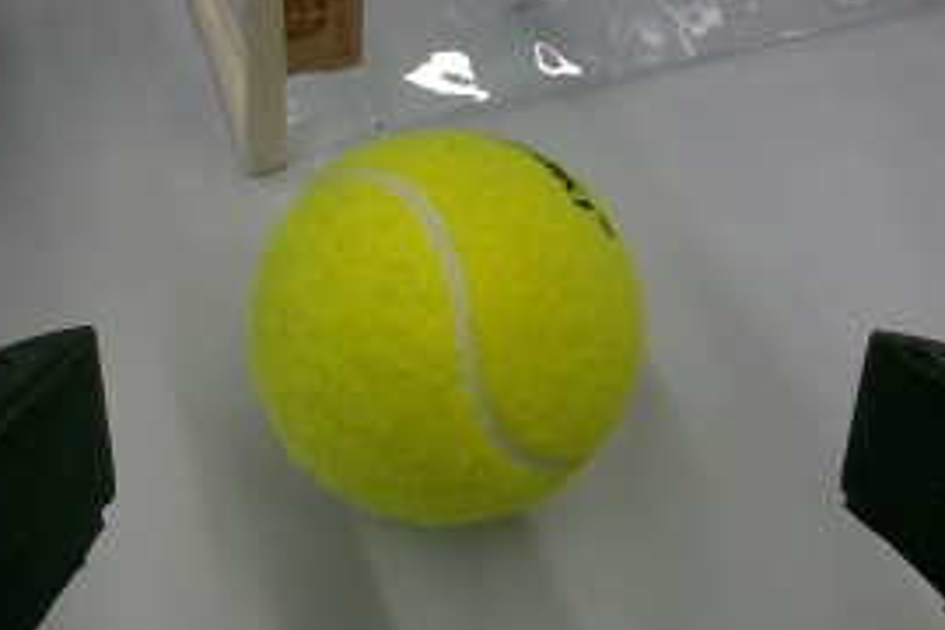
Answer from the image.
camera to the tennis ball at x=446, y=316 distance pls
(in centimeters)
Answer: 10.4 cm.
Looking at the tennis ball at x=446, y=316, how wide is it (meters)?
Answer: 0.063 m.
